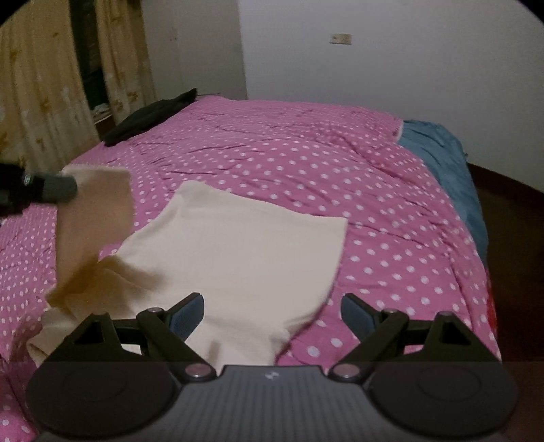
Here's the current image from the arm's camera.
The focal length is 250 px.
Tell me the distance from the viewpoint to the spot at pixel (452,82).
Around 128.5 centimeters
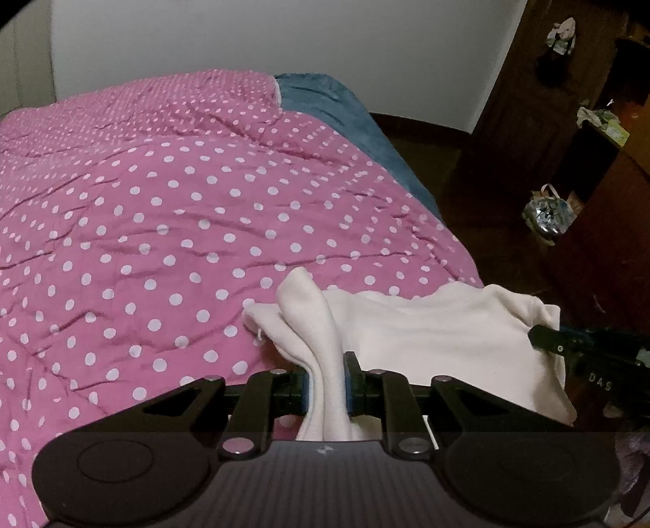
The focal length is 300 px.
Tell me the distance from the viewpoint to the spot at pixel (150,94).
Around 56.8 centimeters
